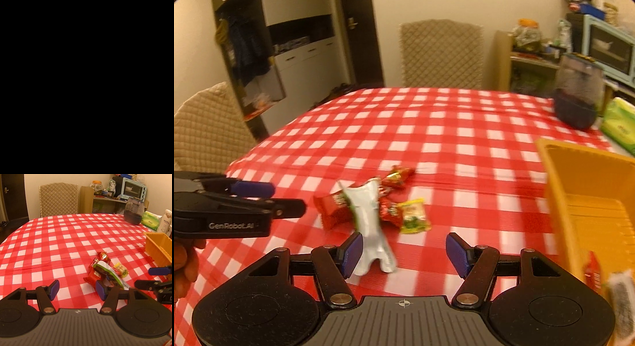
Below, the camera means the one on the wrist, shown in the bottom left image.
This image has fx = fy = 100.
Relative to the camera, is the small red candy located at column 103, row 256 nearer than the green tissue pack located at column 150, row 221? Yes.
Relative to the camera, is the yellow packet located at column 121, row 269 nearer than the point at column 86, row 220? Yes.
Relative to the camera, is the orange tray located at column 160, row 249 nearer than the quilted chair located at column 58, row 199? Yes.
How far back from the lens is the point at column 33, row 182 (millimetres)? 797 millimetres.
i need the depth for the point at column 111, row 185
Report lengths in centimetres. 98.4 centimetres.
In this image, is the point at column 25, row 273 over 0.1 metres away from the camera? Yes.
